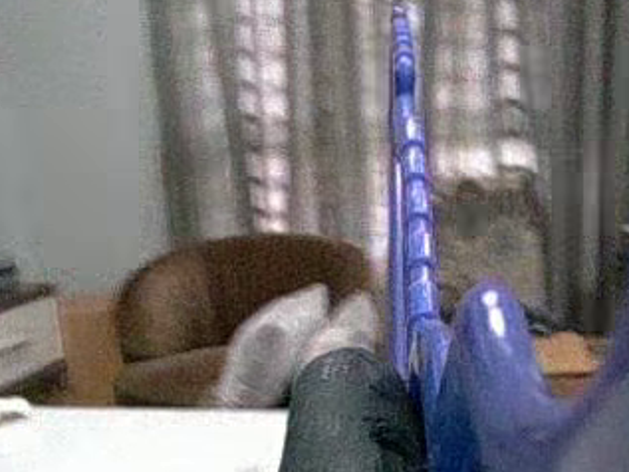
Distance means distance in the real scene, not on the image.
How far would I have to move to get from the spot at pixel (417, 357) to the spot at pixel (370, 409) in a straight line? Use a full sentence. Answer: The vector from the spot at pixel (417, 357) to the spot at pixel (370, 409) has a length of 2.3 centimetres.
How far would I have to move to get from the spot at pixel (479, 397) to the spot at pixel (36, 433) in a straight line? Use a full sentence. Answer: The vector from the spot at pixel (479, 397) to the spot at pixel (36, 433) has a length of 87.8 centimetres.
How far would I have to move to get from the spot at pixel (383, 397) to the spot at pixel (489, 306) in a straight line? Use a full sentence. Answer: The vector from the spot at pixel (383, 397) to the spot at pixel (489, 306) has a length of 1.5 centimetres.
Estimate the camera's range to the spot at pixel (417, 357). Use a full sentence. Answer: The image puts the spot at pixel (417, 357) at a depth of 10.0 centimetres.
